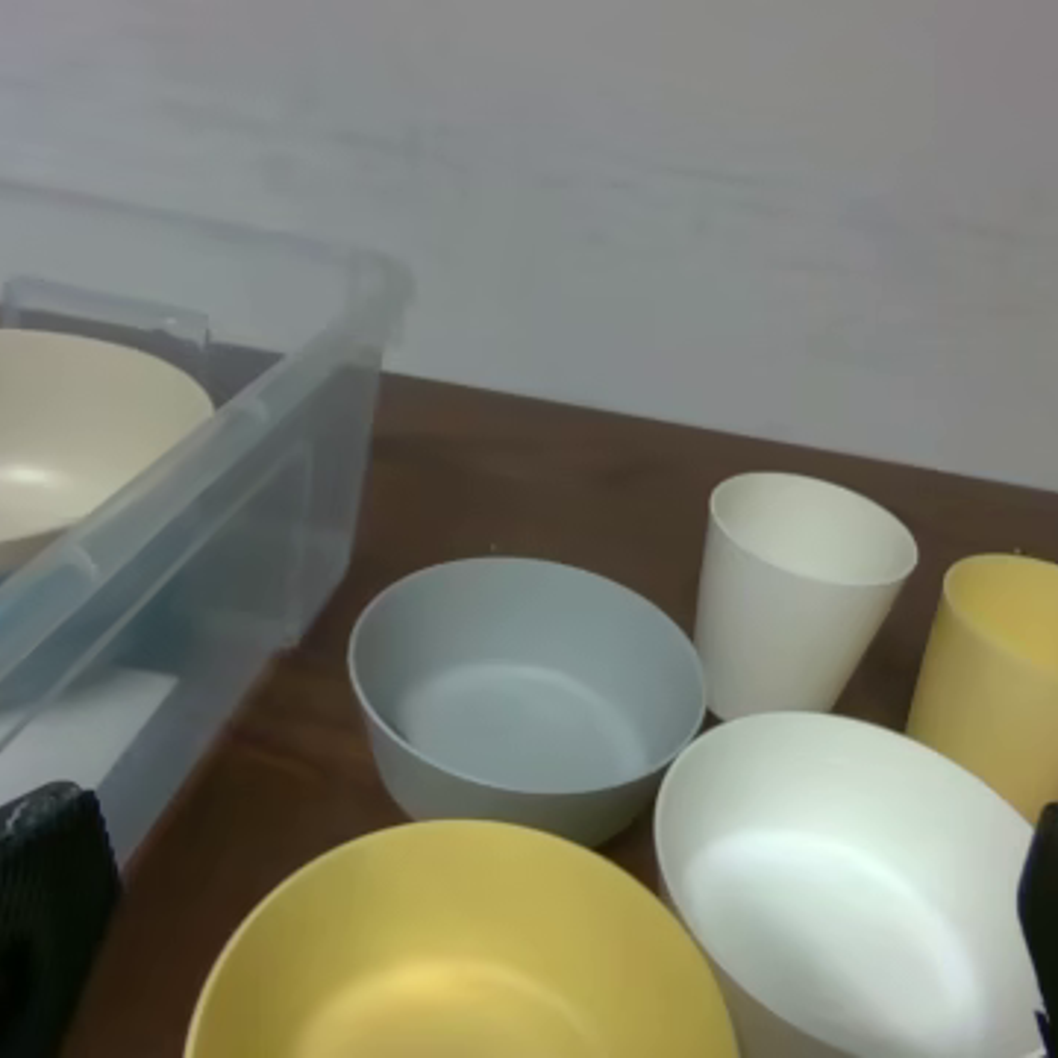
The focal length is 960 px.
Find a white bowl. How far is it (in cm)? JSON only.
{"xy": [844, 850], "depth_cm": 31.8}
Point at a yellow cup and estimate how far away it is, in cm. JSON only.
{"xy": [1015, 695], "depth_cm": 30.0}
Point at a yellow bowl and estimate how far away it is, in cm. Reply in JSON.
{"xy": [459, 941], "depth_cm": 26.2}
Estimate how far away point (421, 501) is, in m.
0.491
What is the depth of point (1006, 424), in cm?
59.7
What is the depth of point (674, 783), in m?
0.287
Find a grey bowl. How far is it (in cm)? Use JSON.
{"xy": [524, 671], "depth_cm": 38.0}
